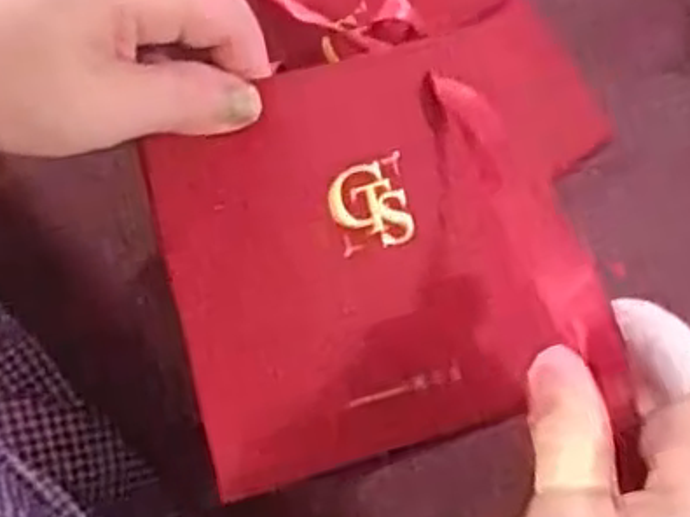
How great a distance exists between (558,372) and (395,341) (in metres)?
0.07

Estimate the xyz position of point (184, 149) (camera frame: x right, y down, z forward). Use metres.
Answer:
(-0.052, -0.036, 0.343)

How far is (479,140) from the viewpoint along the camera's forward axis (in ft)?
1.17

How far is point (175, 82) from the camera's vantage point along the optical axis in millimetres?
321

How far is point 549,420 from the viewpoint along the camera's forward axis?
31.2 cm

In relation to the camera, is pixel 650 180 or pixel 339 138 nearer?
pixel 339 138

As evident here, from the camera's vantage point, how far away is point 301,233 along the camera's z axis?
357 millimetres

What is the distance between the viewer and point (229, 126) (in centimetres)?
33.7

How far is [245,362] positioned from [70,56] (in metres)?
0.12

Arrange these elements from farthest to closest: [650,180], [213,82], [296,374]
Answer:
[650,180] → [296,374] → [213,82]

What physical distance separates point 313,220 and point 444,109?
58mm

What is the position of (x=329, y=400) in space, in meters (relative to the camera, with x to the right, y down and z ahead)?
(-0.005, 0.049, 0.374)

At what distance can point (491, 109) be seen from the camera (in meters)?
0.36

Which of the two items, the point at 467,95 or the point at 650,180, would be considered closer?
the point at 467,95

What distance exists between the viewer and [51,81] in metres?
0.30

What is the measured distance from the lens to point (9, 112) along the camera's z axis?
304mm

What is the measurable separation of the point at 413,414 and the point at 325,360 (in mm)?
38

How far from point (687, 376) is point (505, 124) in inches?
4.29

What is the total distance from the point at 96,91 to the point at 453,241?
0.13m

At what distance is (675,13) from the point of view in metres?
0.45

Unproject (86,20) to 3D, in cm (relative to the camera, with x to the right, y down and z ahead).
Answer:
(-7.4, -6.8, 29.9)

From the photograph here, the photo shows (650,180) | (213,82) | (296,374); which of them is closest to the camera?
(213,82)
